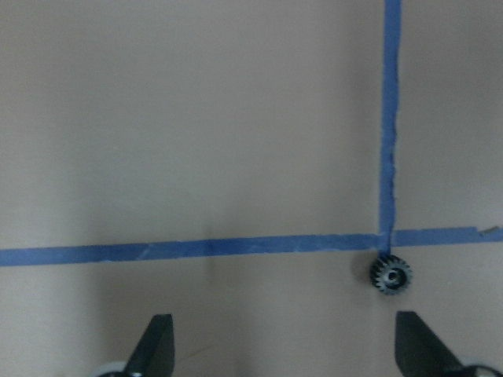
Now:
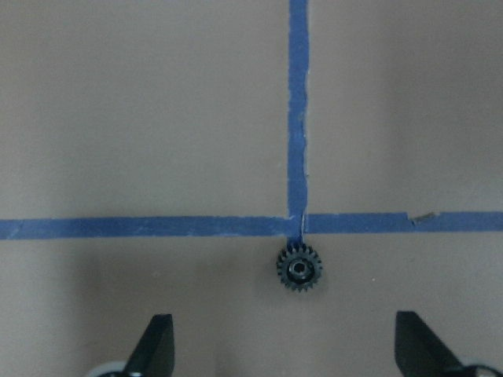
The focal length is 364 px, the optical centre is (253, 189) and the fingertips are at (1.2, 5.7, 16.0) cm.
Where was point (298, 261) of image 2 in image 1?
[391, 270]
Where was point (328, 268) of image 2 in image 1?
[414, 275]
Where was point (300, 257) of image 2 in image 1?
[394, 266]
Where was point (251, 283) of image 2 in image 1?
[350, 289]
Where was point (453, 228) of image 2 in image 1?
out of view
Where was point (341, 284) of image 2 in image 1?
[425, 288]
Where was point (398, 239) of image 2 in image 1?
[470, 248]
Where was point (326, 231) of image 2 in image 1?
[410, 244]
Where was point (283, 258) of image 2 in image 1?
[380, 268]
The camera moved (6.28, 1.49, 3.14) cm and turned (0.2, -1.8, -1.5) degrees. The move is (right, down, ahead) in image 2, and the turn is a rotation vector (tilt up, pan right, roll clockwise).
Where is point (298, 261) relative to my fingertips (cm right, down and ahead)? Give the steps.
Same point in image 1: (391, 270)
Lens distortion: small
Corrected for the turn = (391, 270) rotated by (-0.2, 1.8, 1.5) degrees = (402, 276)
Parallax in x = 402 − 298 = 104 px
Pixels from centre = 402 − 253 = 149 px
Depth = (focal length × move right − pixels from centre × move ahead) ÷ parallax = (364 × 6.28 − 149 × 3.14) ÷ 104 = (2285.92 − 467.86) ÷ 104 = 1818.06 ÷ 104 = 17.5 cm
Right of the camera = (x − centre x) × depth ÷ focal length = (298 − 253) × 17.5 ÷ 364 = 2.2 cm
Down from the camera = (y − centre y) × depth ÷ focal length = (261 − 189) × 17.5 ÷ 364 = 3.5 cm
From the fingertips = (right, down, depth) − fingertips = (2.2, 3.5, 17.5) − (1.2, 5.7, 16.0) = (1.0, -2.2, 1.5) cm
If I closed now, would that point be between the fingertips? no
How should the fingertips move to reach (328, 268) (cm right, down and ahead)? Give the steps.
Same point in image 1: (414, 275)
Lens distortion: small
Corrected for the turn = (414, 275) rotated by (-0.2, 1.8, 1.5) degrees = (426, 282)
Parallax in x = 426 − 328 = 98 px
Pixels from centre = 426 − 253 = 173 px
Depth = (focal length × move right − pixels from centre × move ahead) ÷ parallax = (364 × 6.28 − 173 × 3.14) ÷ 98 = (2285.92 − 543.22) ÷ 98 = 1742.7 ÷ 98 = 17.8 cm
Right of the camera = (x − centre x) × depth ÷ focal length = (328 − 253) × 17.8 ÷ 364 = 3.7 cm
Down from the camera = (y − centre y) × depth ÷ focal length = (268 − 189) × 17.8 ÷ 364 = 3.9 cm
From the fingertips = (right, down, depth) − fingertips = (3.7, 3.9, 17.8) − (1.2, 5.7, 16.0) = (2.5, -1.8, 1.8) cm
If I closed now, would that point be between the fingertips? no
